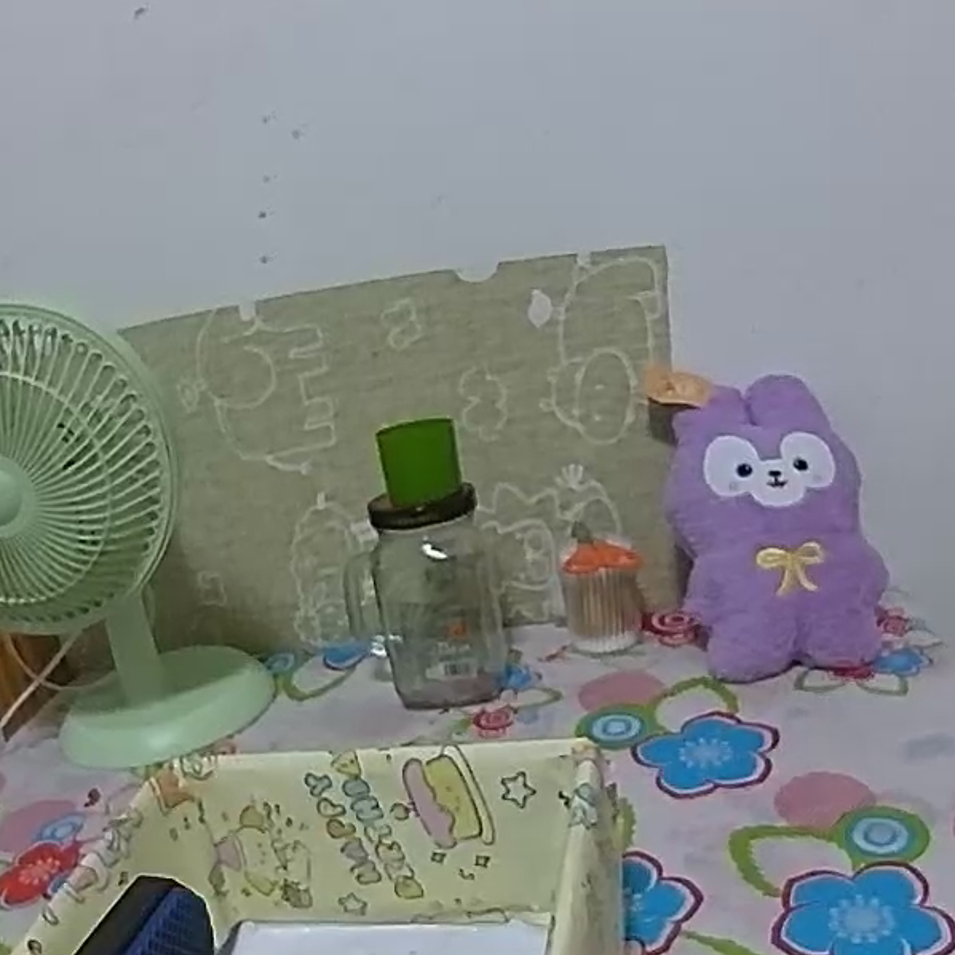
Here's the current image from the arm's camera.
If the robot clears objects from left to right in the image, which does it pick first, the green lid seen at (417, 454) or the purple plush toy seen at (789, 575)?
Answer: The green lid
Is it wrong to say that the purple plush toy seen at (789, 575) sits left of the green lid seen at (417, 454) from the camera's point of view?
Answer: Yes
